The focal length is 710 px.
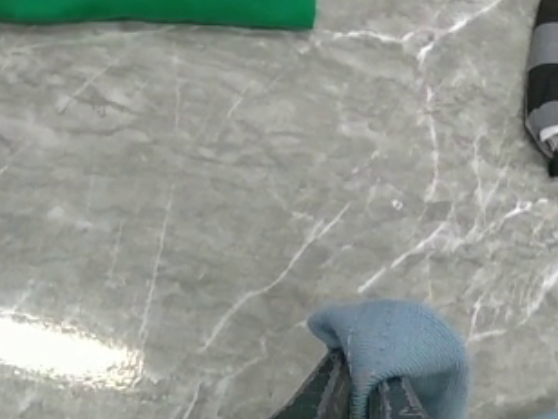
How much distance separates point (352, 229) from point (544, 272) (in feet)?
0.486

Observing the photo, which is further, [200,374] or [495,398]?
[495,398]

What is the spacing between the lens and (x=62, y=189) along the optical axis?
0.412 meters

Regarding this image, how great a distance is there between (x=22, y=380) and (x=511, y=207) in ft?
1.078

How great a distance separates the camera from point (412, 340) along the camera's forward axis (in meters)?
0.134

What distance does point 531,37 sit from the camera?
0.540m

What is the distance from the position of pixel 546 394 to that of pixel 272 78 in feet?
0.911

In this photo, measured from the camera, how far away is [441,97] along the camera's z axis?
50.2 cm

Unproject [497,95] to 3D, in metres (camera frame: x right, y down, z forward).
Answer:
(0.161, -0.085, 0.516)

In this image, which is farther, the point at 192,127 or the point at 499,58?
the point at 499,58

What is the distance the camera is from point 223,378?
1.321 ft

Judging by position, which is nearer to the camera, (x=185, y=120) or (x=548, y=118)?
(x=185, y=120)

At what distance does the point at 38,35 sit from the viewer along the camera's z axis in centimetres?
43.5

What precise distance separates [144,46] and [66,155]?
0.273 feet

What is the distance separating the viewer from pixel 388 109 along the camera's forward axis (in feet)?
1.595

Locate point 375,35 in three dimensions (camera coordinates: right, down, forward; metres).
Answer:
(0.068, -0.120, 0.501)

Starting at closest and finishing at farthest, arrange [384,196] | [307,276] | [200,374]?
[200,374], [307,276], [384,196]

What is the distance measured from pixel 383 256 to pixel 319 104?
0.352 ft

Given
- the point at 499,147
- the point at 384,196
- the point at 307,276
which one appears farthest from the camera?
the point at 499,147

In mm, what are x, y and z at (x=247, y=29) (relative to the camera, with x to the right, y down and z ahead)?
(-18, -113, 474)

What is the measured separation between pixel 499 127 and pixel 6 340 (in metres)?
0.348

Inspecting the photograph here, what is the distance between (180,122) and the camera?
0.442 meters

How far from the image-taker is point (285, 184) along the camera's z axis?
0.449 m
